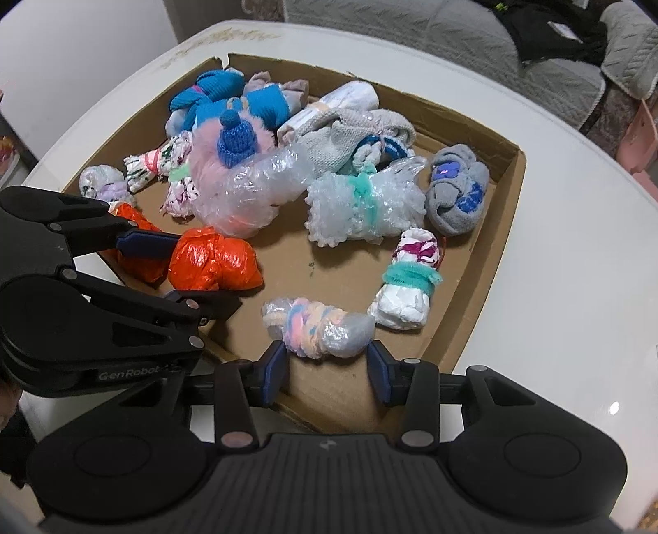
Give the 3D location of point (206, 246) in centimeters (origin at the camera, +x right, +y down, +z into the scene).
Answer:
(-7.7, -2.2, 16.8)

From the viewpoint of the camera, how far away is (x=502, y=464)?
0.044 m

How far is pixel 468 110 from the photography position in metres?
0.294

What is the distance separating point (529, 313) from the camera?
0.200 meters

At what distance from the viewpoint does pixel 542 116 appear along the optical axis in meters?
0.303

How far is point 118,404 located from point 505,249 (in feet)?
0.853

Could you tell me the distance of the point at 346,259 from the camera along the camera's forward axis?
20.1cm

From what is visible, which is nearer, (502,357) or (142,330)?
(142,330)

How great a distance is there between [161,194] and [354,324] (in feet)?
0.635

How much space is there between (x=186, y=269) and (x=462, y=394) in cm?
15.6

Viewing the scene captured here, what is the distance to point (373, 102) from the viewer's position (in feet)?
0.685

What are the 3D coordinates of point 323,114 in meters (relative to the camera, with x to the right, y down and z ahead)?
(-0.008, -0.114, 0.181)

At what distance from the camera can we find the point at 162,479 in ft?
0.131

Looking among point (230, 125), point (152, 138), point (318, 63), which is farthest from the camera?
point (318, 63)

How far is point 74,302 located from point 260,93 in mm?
209

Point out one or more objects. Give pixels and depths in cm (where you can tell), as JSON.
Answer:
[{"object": "white tabletop", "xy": [576, 267], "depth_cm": 21.6}, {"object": "teal band", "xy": [405, 279]}]

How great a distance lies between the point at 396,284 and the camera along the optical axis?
170 millimetres

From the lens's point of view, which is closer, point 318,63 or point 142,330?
point 142,330
